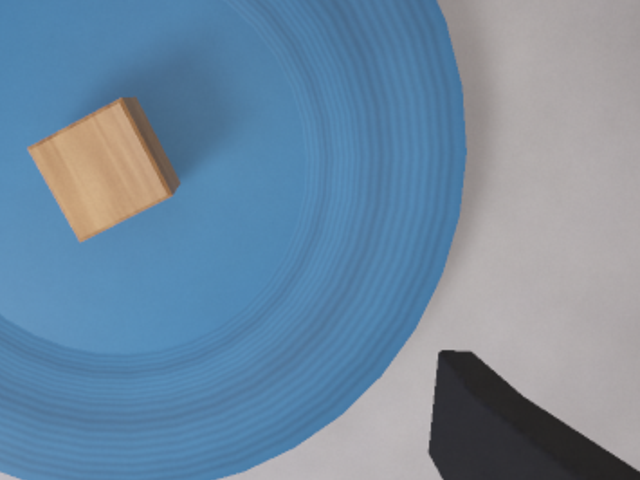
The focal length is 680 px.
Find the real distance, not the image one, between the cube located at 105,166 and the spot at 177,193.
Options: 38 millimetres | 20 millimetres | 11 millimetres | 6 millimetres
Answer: 38 millimetres
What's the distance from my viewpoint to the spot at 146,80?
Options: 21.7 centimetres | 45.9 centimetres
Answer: 21.7 centimetres
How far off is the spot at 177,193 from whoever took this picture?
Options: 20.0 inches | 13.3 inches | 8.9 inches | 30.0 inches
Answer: 8.9 inches
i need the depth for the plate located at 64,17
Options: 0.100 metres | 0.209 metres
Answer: 0.209 metres
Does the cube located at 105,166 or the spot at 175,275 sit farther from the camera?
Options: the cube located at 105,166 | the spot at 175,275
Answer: the spot at 175,275
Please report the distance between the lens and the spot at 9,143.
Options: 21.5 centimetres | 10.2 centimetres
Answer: 21.5 centimetres
